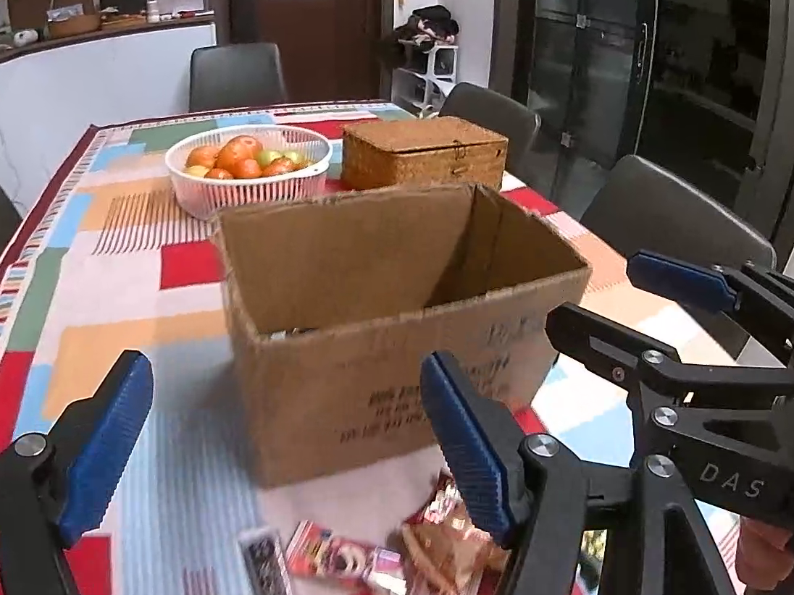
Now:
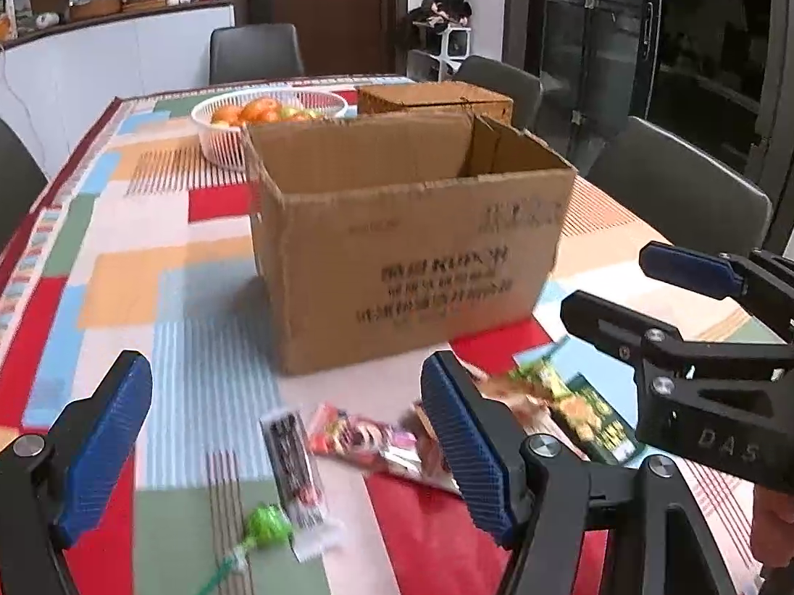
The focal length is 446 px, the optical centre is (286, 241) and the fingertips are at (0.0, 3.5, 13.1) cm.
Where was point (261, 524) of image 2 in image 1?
out of view
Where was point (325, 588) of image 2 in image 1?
out of view
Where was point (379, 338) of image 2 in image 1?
[366, 448]
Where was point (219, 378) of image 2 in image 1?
[194, 484]
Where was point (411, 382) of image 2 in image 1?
[398, 495]
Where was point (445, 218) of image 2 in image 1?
[443, 342]
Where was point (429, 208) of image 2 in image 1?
[426, 334]
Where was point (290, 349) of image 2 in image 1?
[268, 466]
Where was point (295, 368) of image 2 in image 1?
[275, 479]
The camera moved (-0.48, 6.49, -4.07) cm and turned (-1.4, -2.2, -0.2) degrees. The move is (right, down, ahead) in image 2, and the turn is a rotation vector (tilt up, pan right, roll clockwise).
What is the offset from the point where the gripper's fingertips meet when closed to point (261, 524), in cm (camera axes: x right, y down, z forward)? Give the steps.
In image 1: out of view, so can't triangulate
Depth by eye ≈ 20.8 cm
Right of the camera ≈ -1.4 cm
Down from the camera ≈ 15.4 cm
Offset = (right, down, depth) - fingertips = (-1.4, 15.4, 20.8) - (0.0, 3.5, 13.1) = (-1.4, 11.9, 7.7) cm
Would the fingertips close on that exact spot? no
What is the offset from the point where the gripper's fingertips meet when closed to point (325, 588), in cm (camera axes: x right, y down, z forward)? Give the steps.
In image 1: out of view, so can't triangulate
Depth by eye ≈ 18.9 cm
Right of the camera ≈ 2.1 cm
Down from the camera ≈ 19.0 cm
Offset = (right, down, depth) - fingertips = (2.1, 19.0, 18.9) - (0.0, 3.5, 13.1) = (2.1, 15.5, 5.8) cm
Would the fingertips close on that exact spot? no
